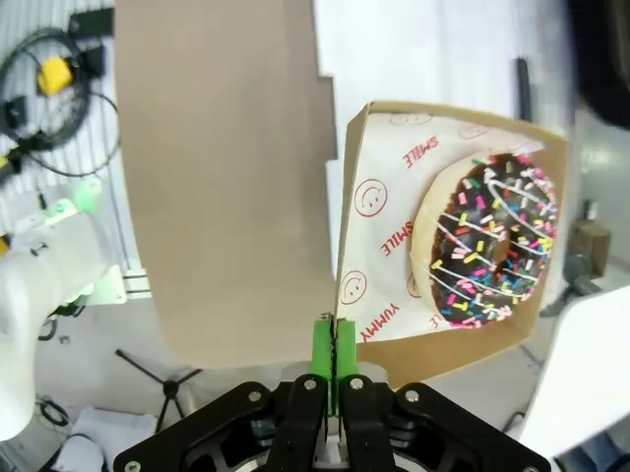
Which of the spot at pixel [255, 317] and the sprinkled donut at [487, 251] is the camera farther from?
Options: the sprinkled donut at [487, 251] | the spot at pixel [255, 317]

the spot at pixel [255, 317]

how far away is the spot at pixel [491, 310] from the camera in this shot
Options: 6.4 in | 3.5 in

6.4 in

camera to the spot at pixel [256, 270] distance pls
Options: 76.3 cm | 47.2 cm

47.2 cm

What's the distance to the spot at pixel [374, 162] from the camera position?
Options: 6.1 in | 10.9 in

6.1 in

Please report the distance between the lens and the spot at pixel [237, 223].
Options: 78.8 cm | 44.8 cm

44.8 cm

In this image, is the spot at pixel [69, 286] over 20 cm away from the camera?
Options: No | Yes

Yes

